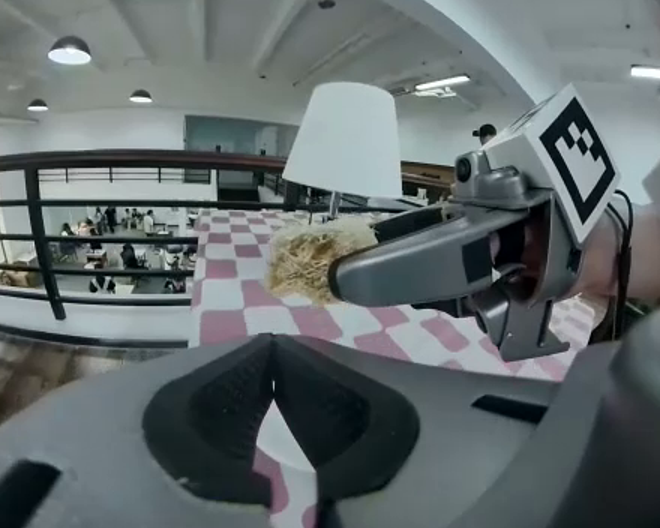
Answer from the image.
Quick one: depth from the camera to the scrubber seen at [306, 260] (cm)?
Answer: Maybe 12.8 cm.
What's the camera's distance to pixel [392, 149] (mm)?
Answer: 349 mm.
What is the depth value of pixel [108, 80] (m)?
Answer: It's roughly 2.771 m from the lens.
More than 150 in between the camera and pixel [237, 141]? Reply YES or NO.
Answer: YES
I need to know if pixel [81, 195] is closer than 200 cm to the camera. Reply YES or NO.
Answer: NO
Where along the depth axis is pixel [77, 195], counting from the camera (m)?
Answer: I'd estimate 3.802 m.
